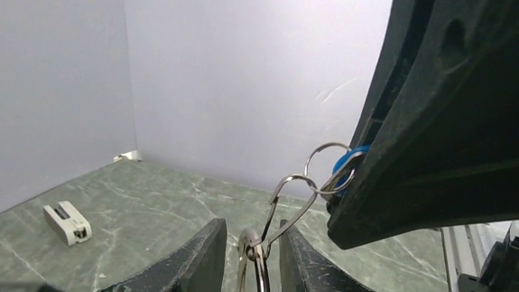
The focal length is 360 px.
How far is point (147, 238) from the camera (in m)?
0.561
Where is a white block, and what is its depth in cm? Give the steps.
Location: (69, 223)
Edges: (56, 230), (78, 212)
Span in pixels = √((78 − 56)² + (230 − 212)²) = 28 px
Physical span ≈ 4.2 cm
Depth = focal length × physical span / span in pixels = 360 × 4.2 / 28 = 54.0 cm
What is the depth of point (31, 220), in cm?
58.2
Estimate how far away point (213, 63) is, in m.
0.728
